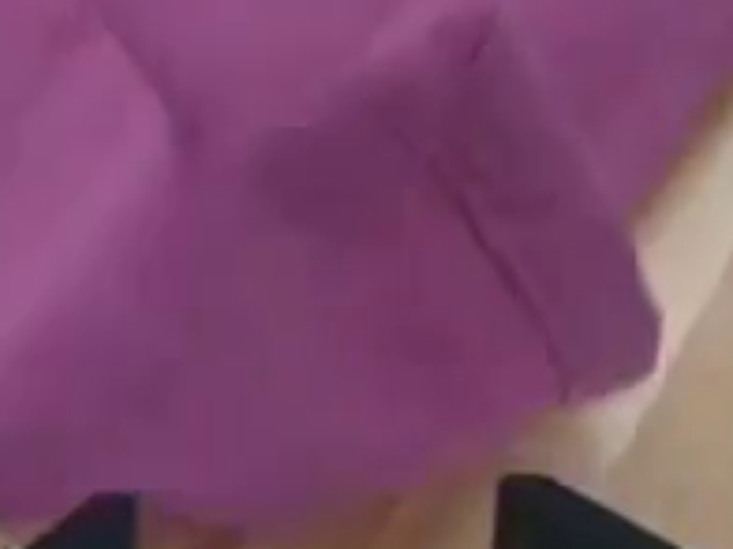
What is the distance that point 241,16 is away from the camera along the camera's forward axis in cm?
23.3

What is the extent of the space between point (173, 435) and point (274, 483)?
0.64 inches

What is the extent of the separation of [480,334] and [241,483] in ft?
0.131

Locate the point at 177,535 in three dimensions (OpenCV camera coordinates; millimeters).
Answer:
(-31, 43, 195)

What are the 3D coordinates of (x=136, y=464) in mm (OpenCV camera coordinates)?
(-34, 28, 174)

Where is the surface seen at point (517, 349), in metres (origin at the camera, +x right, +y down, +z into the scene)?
(0.020, 0.010, 0.171)

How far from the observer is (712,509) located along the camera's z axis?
0.190 meters

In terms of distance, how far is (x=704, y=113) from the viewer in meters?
0.221

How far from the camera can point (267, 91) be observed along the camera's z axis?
0.226 m

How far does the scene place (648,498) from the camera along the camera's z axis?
0.192 m

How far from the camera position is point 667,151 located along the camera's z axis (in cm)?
21.2

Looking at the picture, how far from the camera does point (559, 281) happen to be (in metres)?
0.169

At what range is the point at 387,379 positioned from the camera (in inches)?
6.76

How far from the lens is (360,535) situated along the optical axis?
19.3 centimetres
